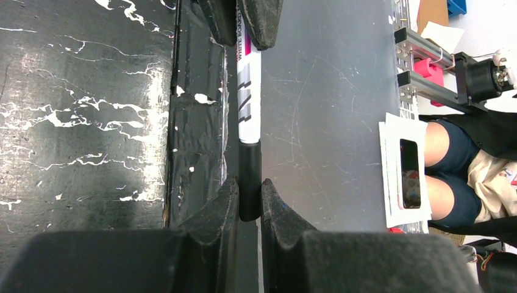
is it lined up with the whiteboard marker located at (249, 104) within 1 in or not
(Y/N)
N
